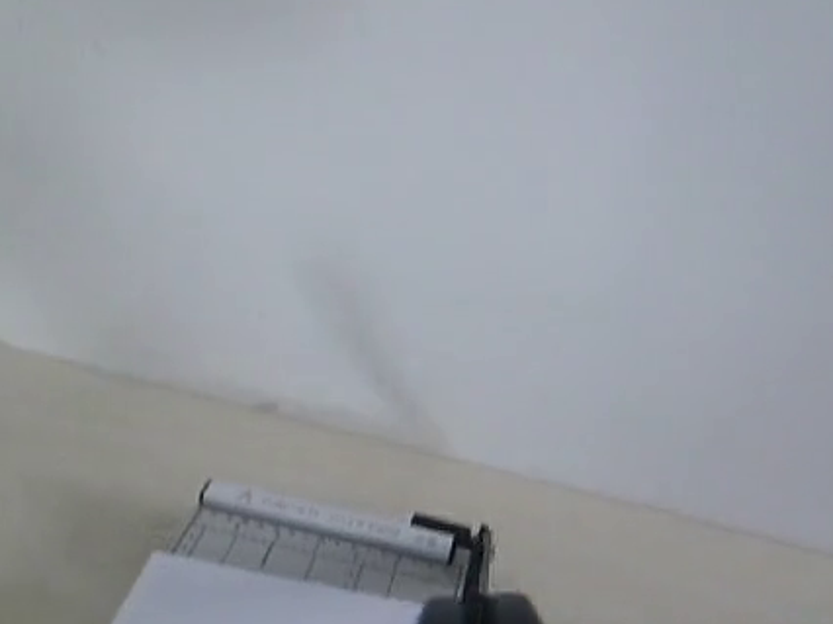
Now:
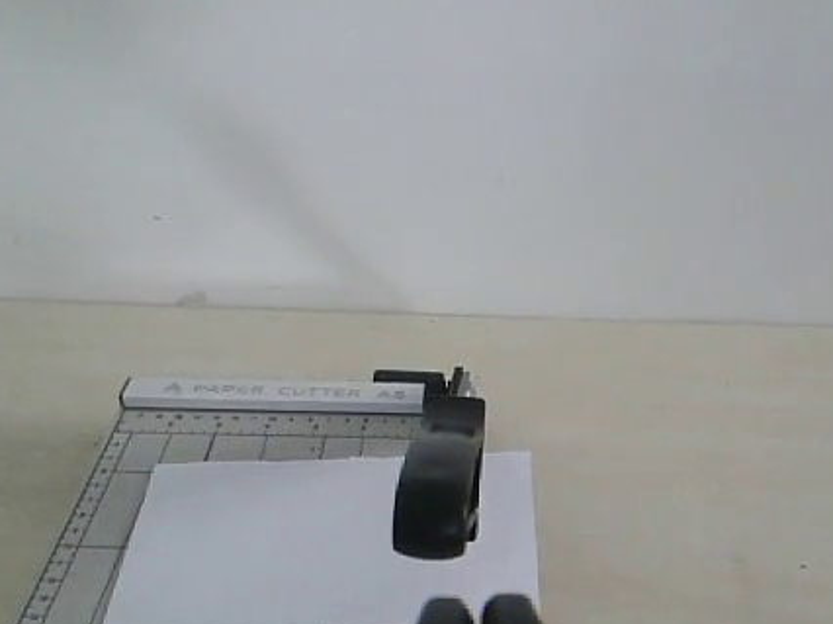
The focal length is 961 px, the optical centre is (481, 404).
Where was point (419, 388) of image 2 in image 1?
[449, 540]
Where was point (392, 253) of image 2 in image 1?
[445, 408]
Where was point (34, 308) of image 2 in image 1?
[134, 388]
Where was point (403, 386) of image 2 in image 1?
[436, 535]
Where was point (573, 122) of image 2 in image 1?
[620, 341]
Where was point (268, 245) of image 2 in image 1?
[344, 380]
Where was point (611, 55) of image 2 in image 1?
[660, 299]
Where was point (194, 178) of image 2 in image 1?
[297, 316]
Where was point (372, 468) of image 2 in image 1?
[397, 602]
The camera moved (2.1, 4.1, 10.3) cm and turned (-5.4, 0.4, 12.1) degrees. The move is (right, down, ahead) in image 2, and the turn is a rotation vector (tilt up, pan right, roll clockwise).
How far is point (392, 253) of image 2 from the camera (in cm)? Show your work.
In image 1: (445, 408)
Lens distortion: small
With the camera's turn undone = (445, 408) rotated by (5.4, -0.4, -12.1) degrees = (430, 326)
Parallax in y = 326 − 253 = 73 px
Pixels from centre = 326 − 404 = -78 px
Depth = (focal length × move down − pixels from centre × move ahead) ÷ parallax = (961 × 4.1 − (-78) × 10.3) ÷ 73 = (3940.1 − (-803.4)) ÷ 73 = 4743.5 ÷ 73 = 65.0 cm
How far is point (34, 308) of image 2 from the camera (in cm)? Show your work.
In image 1: (134, 388)
Lens distortion: small
With the camera's turn undone = (134, 388) rotated by (5.4, -0.4, -12.1) degrees = (120, 372)
Parallax in x = 120 − 34 = 86 px
Pixels from centre = 120 − 481 = -361 px
Depth = (focal length × move right − pixels from centre × move ahead) ÷ parallax = (961 × 2.1 − (-361) × 10.3) ÷ 86 = (2018.1 − (-3718.3)) ÷ 86 = 5736.4 ÷ 86 = 66.7 cm
